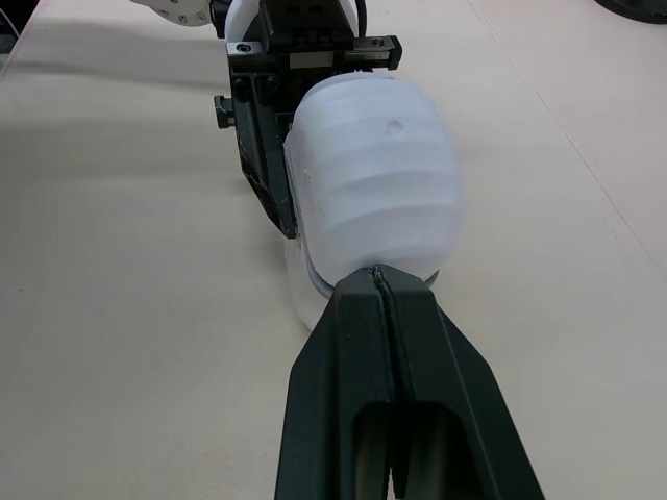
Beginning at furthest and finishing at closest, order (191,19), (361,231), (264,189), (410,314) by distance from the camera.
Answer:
(191,19)
(264,189)
(361,231)
(410,314)

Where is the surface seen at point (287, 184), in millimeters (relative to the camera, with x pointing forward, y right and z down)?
(146, -17, -24)

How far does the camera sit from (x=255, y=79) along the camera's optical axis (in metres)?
0.167

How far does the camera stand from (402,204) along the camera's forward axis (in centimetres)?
10.0

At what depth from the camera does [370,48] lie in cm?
17.4

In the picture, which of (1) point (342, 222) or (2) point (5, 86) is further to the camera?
(2) point (5, 86)

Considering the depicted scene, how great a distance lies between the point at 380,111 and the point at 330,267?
1.71 inches

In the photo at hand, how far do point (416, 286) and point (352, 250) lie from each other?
0.028m

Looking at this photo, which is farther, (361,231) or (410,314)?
(361,231)

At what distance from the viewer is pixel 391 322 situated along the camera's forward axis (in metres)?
0.066

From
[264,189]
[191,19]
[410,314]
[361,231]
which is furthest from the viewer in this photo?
[191,19]

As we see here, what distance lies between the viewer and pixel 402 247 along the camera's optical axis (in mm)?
99

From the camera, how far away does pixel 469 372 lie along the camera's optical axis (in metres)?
0.063

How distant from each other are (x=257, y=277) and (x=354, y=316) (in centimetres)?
14.4

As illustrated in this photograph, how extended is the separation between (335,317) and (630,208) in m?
0.275

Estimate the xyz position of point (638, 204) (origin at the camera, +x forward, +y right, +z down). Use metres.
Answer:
(0.265, 0.199, -0.030)

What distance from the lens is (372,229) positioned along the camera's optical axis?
0.099 meters

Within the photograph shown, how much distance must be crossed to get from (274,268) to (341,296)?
141 mm

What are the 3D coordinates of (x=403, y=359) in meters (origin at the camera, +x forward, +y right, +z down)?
(0.060, 0.010, 0.016)

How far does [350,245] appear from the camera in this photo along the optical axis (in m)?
0.099

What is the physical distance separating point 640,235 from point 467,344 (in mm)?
247

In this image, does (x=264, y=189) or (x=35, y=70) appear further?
(x=35, y=70)

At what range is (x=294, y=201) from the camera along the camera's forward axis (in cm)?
13.8
